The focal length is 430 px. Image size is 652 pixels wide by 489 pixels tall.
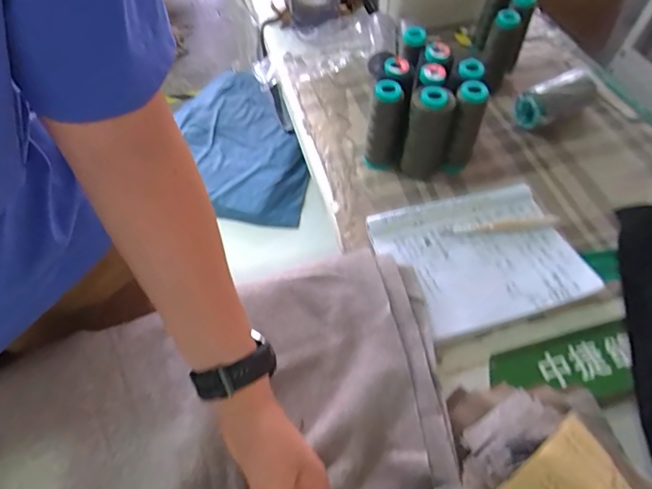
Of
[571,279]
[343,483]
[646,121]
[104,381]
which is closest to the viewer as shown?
[343,483]

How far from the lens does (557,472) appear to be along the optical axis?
0.318m

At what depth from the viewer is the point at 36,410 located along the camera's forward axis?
40.2 cm

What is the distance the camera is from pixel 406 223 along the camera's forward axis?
511mm

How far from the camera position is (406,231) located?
50.6 centimetres

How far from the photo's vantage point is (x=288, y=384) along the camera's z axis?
0.414 metres

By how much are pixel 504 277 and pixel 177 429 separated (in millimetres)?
367

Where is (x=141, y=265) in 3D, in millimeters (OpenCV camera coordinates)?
(-137, 16, 320)

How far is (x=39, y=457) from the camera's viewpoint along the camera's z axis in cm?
37.9

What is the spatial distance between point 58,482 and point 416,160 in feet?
1.626

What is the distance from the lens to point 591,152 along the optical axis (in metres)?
0.598

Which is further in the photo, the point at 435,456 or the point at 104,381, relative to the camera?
the point at 104,381

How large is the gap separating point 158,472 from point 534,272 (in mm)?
422

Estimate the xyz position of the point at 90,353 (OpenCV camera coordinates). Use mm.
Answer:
(-231, 107, 423)

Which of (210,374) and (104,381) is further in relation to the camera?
(104,381)

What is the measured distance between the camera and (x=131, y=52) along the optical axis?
0.254m

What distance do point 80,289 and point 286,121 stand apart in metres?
0.581

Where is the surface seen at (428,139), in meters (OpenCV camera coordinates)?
(0.124, -0.128, 0.523)

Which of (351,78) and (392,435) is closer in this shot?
(392,435)

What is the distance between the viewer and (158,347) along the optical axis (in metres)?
0.429

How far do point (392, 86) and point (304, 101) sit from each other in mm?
200

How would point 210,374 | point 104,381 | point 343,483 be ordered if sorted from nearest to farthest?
1. point 210,374
2. point 343,483
3. point 104,381

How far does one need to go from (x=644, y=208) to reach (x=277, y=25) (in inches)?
24.87
